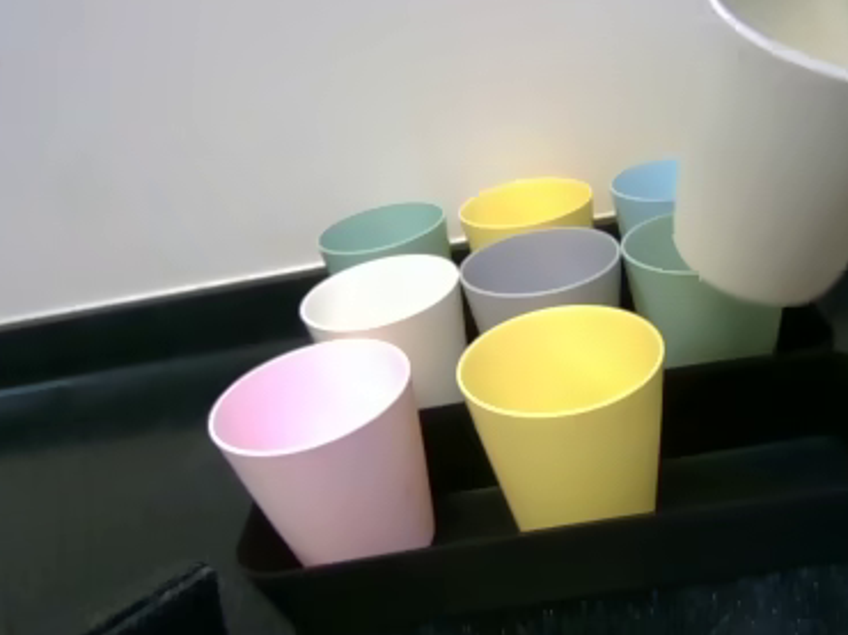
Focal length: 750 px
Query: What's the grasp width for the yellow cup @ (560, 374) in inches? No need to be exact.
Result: 3 inches
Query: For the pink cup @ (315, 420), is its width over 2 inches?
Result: yep
